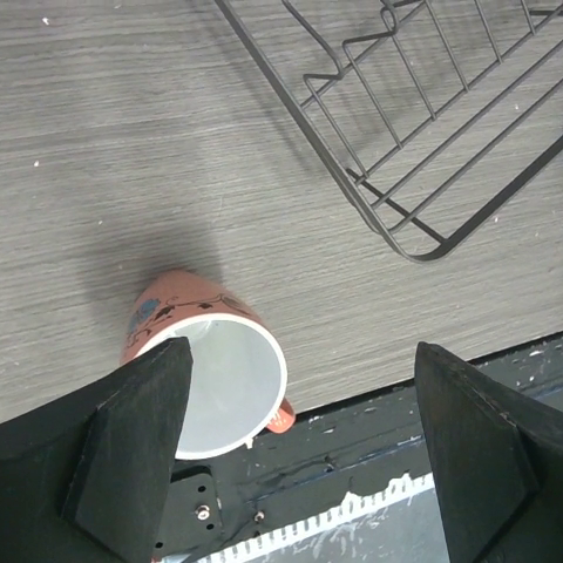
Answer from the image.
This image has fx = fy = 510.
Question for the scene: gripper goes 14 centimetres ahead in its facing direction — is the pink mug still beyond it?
No
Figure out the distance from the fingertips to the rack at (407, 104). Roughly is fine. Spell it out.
Twenty-five centimetres
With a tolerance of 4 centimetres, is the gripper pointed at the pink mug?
No
